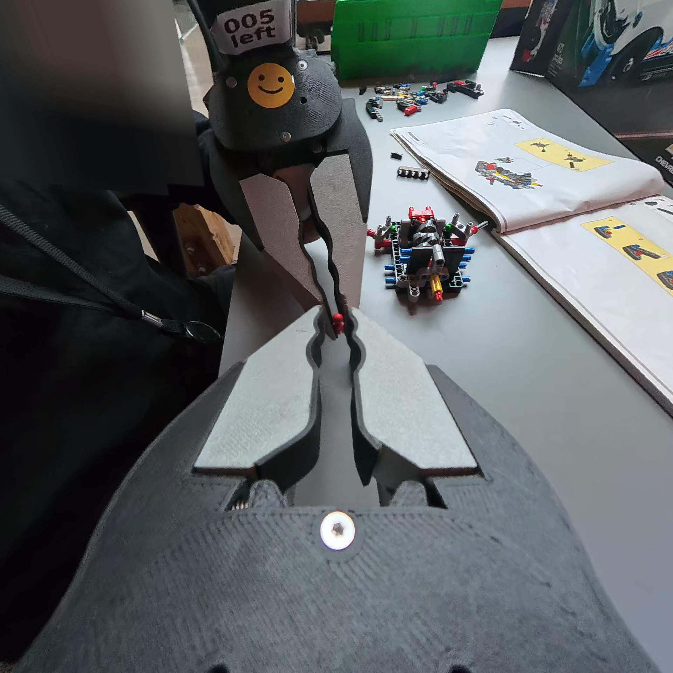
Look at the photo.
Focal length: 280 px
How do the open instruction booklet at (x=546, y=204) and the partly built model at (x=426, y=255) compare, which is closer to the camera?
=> the partly built model
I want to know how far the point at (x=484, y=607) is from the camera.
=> 4.1 centimeters
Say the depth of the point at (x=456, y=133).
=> 40.5 centimeters
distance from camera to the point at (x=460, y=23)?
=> 48.6 centimeters
